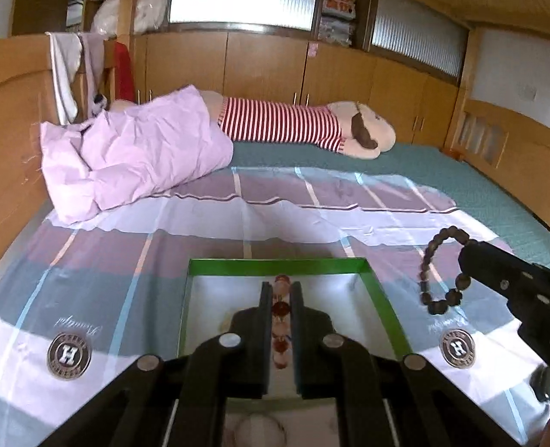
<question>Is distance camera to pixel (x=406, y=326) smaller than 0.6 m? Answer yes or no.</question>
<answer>Yes</answer>
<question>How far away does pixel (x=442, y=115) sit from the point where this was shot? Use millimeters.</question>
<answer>~1360 mm</answer>
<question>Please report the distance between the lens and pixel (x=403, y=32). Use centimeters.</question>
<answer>~107.3 cm</answer>
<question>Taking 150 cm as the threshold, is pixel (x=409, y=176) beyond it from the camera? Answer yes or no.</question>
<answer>No</answer>
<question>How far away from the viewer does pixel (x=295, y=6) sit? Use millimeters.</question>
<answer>~983 mm</answer>
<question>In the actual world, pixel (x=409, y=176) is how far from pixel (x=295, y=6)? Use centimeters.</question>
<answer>~98.7 cm</answer>
